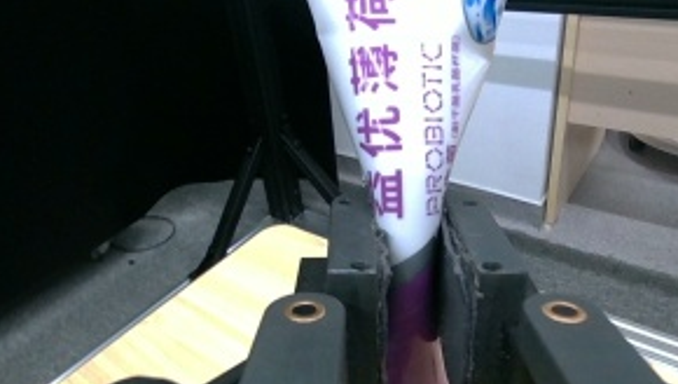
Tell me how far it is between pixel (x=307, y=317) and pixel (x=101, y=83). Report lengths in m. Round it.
1.41m
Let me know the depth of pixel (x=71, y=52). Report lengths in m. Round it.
1.24m
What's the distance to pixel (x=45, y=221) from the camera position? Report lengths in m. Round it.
1.32m
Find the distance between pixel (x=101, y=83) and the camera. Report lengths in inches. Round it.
52in
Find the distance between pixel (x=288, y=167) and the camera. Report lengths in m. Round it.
1.48m
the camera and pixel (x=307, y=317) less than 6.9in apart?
Yes
